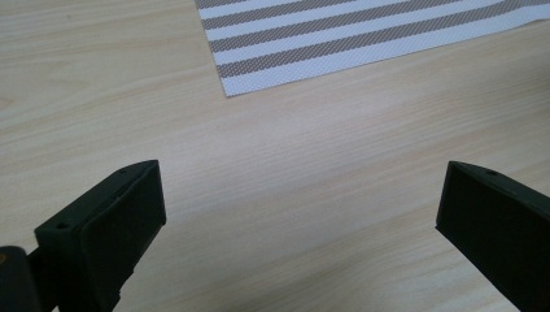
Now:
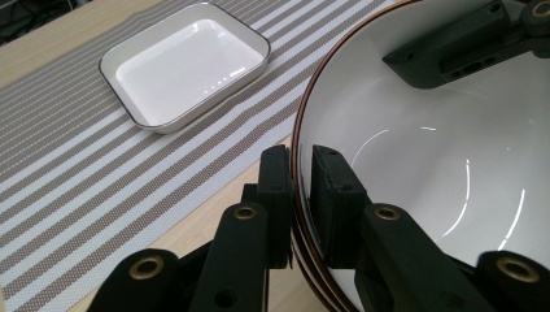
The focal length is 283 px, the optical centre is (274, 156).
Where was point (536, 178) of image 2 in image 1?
out of view
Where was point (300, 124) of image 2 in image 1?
out of view
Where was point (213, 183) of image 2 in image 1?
[454, 33]
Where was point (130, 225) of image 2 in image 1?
[355, 37]
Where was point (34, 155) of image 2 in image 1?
out of view
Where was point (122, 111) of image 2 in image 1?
out of view
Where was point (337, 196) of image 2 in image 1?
on the gripper
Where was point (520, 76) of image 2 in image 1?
out of view
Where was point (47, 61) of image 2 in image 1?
out of view
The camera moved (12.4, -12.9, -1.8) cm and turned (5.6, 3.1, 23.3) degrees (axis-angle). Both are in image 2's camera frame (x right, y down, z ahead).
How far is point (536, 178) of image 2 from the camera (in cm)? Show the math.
Match in image 1: out of view, so can't triangulate
Estimated depth ≈ 14.5 cm
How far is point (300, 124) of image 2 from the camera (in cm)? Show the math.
Match in image 1: out of view, so can't triangulate
Estimated depth ≈ 9.7 cm
